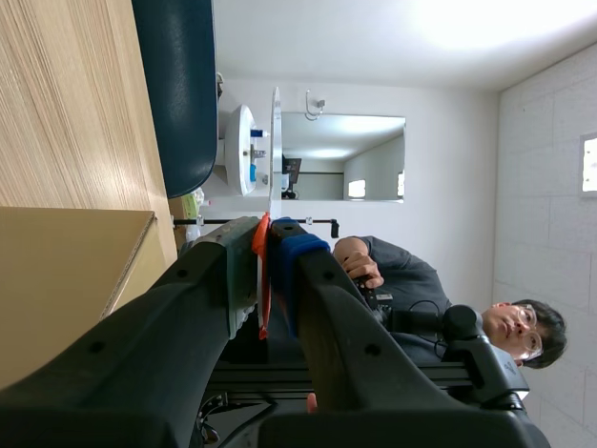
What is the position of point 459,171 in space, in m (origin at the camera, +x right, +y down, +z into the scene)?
(1.193, -0.394, 2.750)

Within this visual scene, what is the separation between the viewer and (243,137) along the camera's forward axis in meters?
2.352

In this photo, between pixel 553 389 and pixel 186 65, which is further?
pixel 553 389

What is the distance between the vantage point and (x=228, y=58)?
7.622ft

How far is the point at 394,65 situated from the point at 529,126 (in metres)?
0.984

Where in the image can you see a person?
(421, 300)

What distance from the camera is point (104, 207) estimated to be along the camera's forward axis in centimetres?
36.0

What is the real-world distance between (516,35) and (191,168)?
2.061 metres

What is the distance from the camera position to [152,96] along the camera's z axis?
1.653ft

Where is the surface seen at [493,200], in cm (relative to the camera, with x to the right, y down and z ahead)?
(146.6, -17.6, 277.6)

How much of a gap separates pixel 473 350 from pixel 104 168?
89.7 cm

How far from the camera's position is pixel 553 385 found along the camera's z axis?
7.241 feet

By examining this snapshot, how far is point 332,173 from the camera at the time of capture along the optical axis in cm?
296.8

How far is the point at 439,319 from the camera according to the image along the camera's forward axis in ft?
3.413

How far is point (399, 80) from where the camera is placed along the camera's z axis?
8.427ft

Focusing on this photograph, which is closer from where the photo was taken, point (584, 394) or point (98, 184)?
point (98, 184)

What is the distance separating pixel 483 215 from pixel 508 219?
0.191 meters

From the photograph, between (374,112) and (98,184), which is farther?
(374,112)
